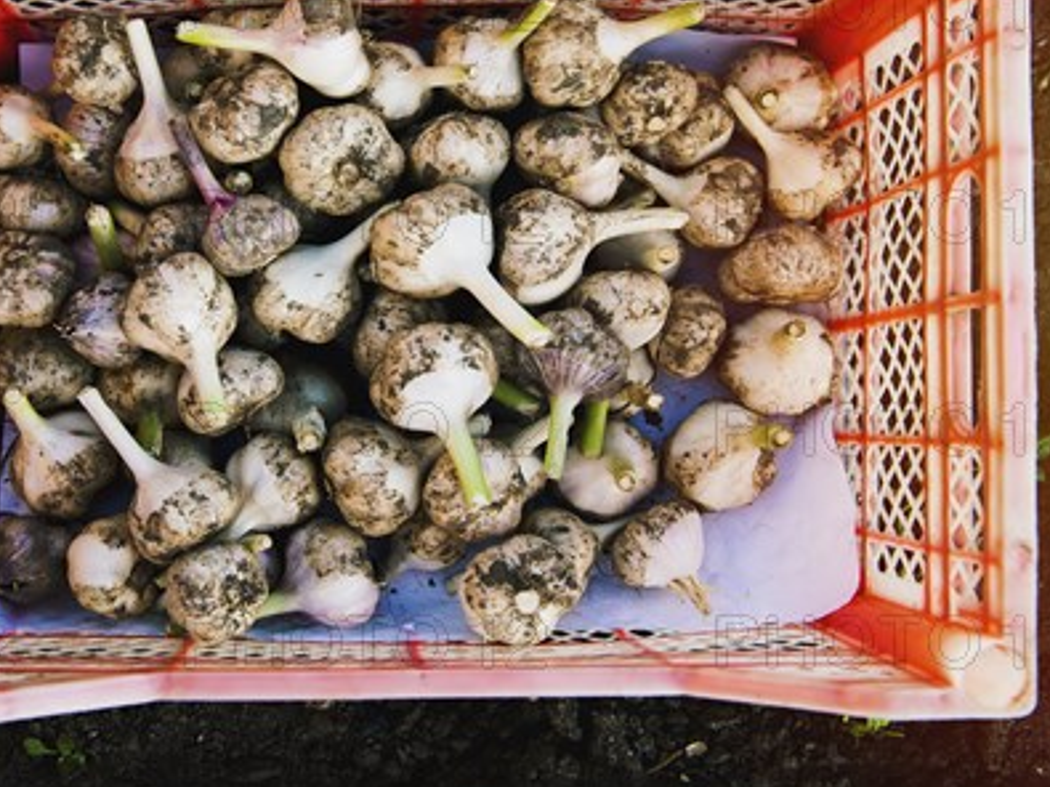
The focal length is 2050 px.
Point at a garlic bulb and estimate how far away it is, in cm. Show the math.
Position in the image: (301, 41)
Opposite edges: (179, 25), (365, 51)
Size in pixels = √((365 − 179)² + (51 − 25)²) = 188 px
Actual size ≈ 9.7 cm
Distance = focal length × actual size ÷ size in pixels = 2050 × 9.7 ÷ 188 = 105.8 cm
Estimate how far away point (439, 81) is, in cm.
110.1
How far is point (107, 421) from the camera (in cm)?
107.8
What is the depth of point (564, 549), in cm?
110.3
